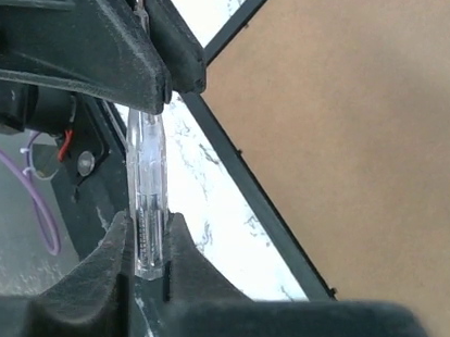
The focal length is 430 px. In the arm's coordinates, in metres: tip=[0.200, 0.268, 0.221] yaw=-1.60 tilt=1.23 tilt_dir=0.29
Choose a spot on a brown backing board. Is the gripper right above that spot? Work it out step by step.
Brown backing board: pixel (363, 94)
Going straight down, the gripper lands at: (357, 241)
Offset right in the image ≈ 0.017 m
Offset up in the image ≈ 0.106 m
Image right, in the arm's axes = (cos(yaw), sin(yaw)) = (cos(-1.60), sin(-1.60)) = (-0.029, -1.000)
Image up, in the arm's axes = (-sin(yaw), cos(yaw)) = (1.000, -0.029)
Move = offset right * image right + offset up * image up = 0.017 * (-0.029, -1.000) + 0.106 * (1.000, -0.029) = (0.106, -0.020) m
Target = tip + move = (0.200, 0.268) + (0.106, -0.020) = (0.306, 0.248) m
Length of the move = sqrt(0.106^2 + (-0.020)^2) = 0.108 m
Lined up (within 0.02 m)? 0.108 >= 0.02, so no
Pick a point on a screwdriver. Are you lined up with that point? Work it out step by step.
Screwdriver: pixel (146, 142)
Going straight down, the gripper lands at: (357, 241)
Offset right in the image ≈ 0.014 m, after correcting for the viewing angle (in raw pixels, the point is left of the landing spot)
Offset up in the image ≈ 0.021 m
Image right, in the arm's axes = (cos(yaw), sin(yaw)) = (cos(-1.60), sin(-1.60)) = (-0.029, -1.000)
Image up, in the arm's axes = (-sin(yaw), cos(yaw)) = (1.000, -0.029)
Move = offset right * image right + offset up * image up = 0.014 * (-0.029, -1.000) + 0.021 * (1.000, -0.029) = (0.021, -0.015) m
Target = tip + move = (0.200, 0.268) + (0.021, -0.015) = (0.221, 0.253) m
Length of the move = sqrt(0.021^2 + (-0.015)^2) = 0.026 m
Lined up (within 0.02 m)? 0.026 >= 0.02, so no
